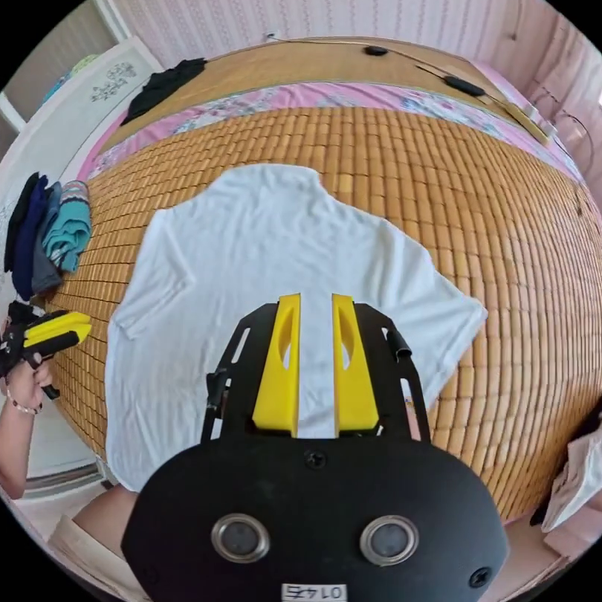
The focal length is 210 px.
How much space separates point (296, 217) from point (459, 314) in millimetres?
250

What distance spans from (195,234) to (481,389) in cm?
46.0

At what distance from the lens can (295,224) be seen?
0.888ft

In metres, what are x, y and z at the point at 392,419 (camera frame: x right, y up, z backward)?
(0.028, -0.038, -0.056)

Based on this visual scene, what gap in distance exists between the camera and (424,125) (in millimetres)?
283

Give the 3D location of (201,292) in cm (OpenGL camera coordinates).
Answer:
(-13.9, 1.1, -27.4)

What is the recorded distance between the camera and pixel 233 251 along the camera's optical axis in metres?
0.280

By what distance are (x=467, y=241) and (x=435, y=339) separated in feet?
0.487

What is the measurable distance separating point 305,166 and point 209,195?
0.165 meters

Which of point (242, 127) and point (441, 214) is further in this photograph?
point (242, 127)

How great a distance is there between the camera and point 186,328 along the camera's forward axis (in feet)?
0.873

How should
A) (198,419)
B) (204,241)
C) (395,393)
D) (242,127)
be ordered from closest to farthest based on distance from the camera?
(395,393) < (198,419) < (204,241) < (242,127)

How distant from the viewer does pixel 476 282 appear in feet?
0.698

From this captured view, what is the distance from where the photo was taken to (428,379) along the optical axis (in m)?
0.202

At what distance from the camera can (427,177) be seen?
255 millimetres

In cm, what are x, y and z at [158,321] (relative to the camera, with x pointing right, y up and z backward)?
(-21.6, -3.2, -27.6)

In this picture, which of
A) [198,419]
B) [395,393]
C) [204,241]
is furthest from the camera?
[204,241]

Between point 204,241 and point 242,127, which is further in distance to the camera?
point 242,127

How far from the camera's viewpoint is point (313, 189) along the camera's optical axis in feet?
0.892

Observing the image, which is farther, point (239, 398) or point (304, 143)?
point (304, 143)

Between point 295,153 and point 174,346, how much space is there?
36.0 centimetres

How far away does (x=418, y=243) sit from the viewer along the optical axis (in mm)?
238

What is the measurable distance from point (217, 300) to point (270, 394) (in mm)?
227
